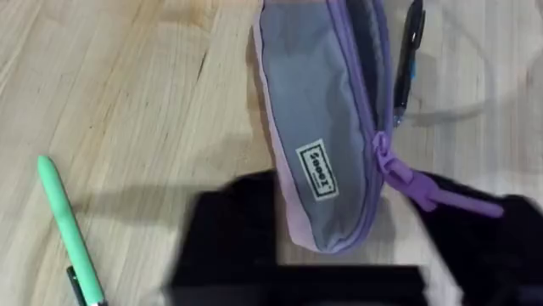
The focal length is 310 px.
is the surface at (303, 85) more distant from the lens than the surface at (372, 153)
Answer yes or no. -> Yes.
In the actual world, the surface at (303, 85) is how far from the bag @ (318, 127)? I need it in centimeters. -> 3.1
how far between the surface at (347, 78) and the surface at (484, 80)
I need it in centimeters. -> 23.1
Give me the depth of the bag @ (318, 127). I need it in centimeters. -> 20.4
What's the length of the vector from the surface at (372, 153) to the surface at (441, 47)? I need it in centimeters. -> 21.8
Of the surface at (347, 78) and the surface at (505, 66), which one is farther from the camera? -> surface at (505, 66)
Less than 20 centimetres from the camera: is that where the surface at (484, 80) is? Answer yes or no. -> No.
